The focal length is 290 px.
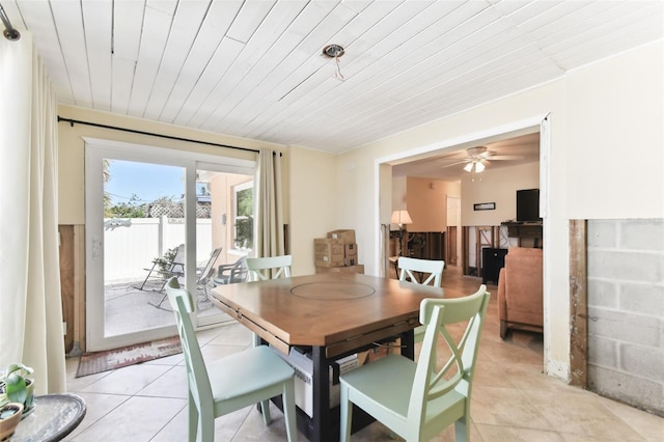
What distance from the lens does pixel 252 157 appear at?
12.8 feet

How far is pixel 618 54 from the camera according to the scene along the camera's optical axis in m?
1.98

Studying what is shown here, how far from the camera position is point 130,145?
307cm

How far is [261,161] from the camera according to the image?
3.82 meters

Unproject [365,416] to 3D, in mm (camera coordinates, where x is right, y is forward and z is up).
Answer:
(200, 1713, -1158)

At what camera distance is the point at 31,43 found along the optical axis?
1621 millimetres

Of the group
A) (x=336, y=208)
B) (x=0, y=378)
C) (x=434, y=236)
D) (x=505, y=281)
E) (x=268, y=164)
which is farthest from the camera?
(x=434, y=236)

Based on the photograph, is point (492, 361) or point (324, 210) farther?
point (324, 210)

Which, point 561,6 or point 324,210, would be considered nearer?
point 561,6

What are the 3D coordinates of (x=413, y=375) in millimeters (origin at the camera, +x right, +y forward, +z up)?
(415, 1473, -785)

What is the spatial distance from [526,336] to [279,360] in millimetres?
3007

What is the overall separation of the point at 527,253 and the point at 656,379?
4.26ft

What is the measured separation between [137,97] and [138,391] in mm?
2454

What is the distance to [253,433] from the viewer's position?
1.77 meters

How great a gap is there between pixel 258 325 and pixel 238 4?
163 cm

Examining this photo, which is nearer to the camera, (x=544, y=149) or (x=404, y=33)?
(x=404, y=33)

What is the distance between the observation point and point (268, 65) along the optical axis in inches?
81.4

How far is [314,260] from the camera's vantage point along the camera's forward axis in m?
4.25

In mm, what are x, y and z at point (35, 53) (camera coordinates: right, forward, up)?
(-1779, 1736, 1006)

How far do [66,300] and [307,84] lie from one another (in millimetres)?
3007

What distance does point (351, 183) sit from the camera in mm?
4316

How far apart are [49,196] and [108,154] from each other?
123 centimetres

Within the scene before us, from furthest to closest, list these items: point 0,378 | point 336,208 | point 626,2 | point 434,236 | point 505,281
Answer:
point 434,236 > point 336,208 > point 505,281 > point 626,2 > point 0,378
